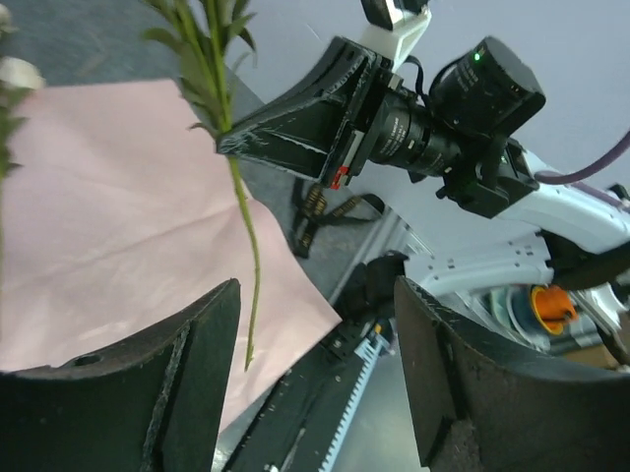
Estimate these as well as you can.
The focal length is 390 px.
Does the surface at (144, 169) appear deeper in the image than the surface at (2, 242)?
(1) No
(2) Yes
(2)
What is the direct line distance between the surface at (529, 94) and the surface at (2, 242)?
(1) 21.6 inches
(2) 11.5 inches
(1)
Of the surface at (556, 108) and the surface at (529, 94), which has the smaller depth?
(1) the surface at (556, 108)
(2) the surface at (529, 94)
(2)
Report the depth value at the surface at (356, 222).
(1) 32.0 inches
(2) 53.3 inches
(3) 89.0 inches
(1)
